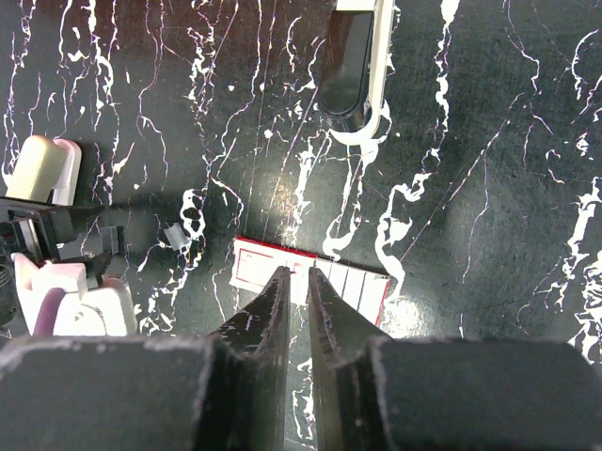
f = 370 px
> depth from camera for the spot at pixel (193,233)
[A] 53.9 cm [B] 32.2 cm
B
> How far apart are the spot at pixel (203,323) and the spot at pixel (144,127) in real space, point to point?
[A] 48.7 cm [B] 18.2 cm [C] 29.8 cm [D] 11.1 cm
B
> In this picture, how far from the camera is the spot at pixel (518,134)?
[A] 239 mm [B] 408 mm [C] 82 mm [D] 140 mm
A
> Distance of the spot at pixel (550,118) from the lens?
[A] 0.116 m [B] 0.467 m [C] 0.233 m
C
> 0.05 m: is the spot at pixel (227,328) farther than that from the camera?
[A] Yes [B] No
A
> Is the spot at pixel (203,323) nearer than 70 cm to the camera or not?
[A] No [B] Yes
B
